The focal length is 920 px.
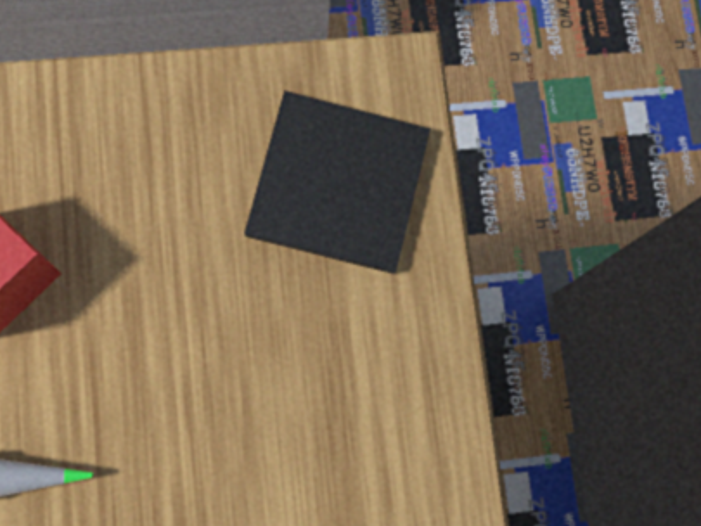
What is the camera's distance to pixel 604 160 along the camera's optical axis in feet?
4.320

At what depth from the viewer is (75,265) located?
0.366 metres

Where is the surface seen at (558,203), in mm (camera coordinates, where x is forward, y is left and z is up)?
(1299, -295, 85)

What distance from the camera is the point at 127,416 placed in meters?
0.355

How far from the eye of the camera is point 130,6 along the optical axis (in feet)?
3.436

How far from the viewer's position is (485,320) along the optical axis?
49.52 inches

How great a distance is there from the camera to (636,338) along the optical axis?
0.977 metres

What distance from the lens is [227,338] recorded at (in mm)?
363

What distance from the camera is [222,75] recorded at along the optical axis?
1.267 ft

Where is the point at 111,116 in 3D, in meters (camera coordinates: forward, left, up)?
(0.380, 0.097, 0.059)
